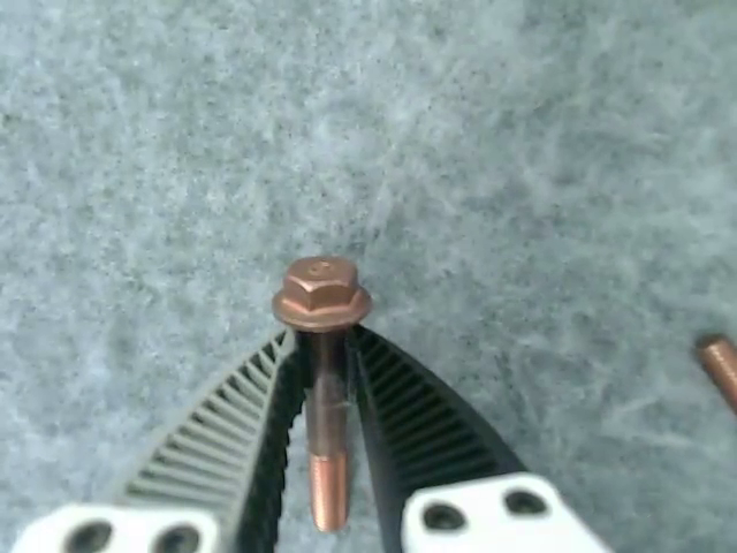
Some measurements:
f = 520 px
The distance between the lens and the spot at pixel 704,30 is 15 cm.
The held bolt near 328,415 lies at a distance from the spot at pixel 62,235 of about 10 cm.
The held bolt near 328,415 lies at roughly 12 cm from the camera.
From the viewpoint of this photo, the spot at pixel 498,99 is 15 cm away.
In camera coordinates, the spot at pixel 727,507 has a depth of 15 cm.
